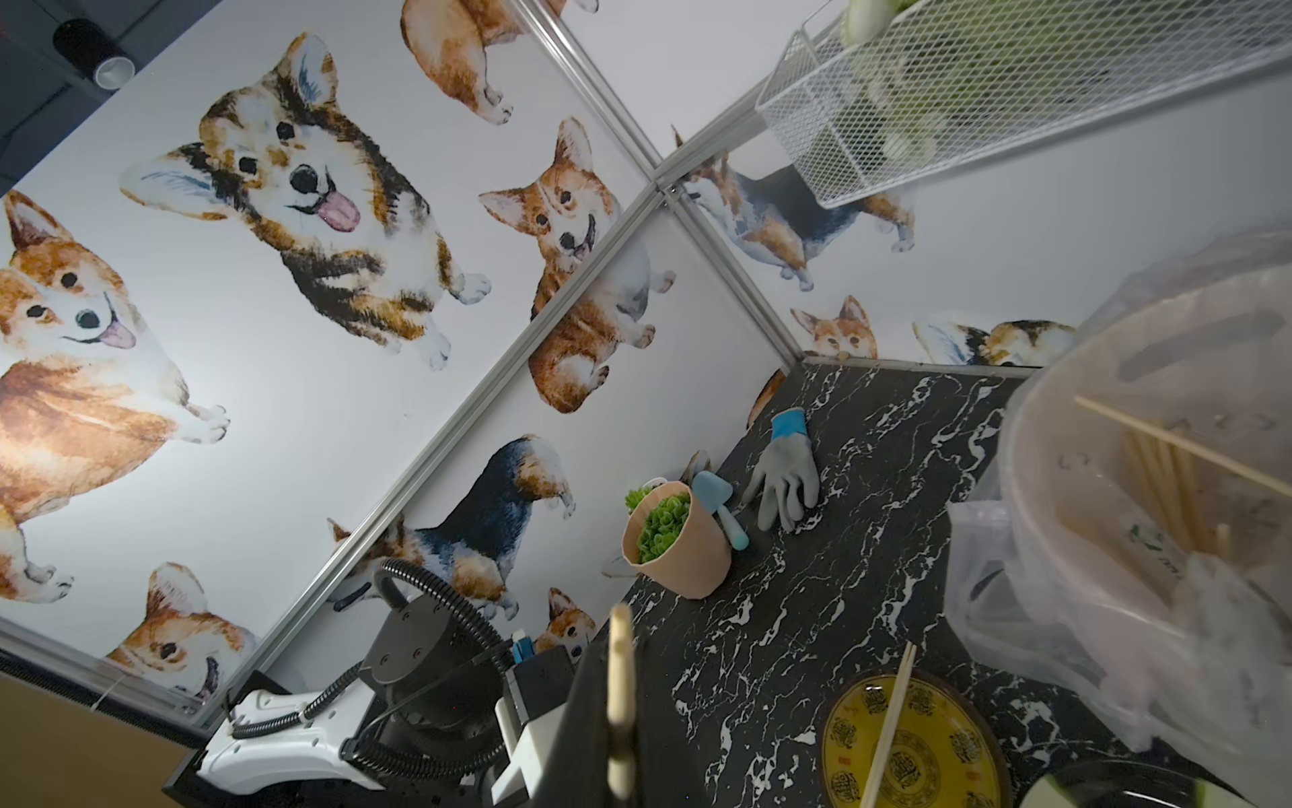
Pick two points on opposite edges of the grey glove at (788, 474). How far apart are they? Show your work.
Physical size ~ 16.3 cm
Edges: (766, 531), (806, 432)
Apparent size = sqrt((806 - 766)**2 + (531 - 432)**2) = 107 px
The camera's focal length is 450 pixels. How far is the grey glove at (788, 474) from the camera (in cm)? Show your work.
Distance = focal length * physical size / apparent size = 450 * 16.3 / 107 = 68.6 cm
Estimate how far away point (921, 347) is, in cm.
67.3
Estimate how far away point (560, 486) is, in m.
0.791
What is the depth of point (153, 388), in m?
0.571
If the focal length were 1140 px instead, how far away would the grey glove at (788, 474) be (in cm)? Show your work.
Distance = focal length * physical size / apparent size = 1140 * 16.3 / 107 = 173.7 cm
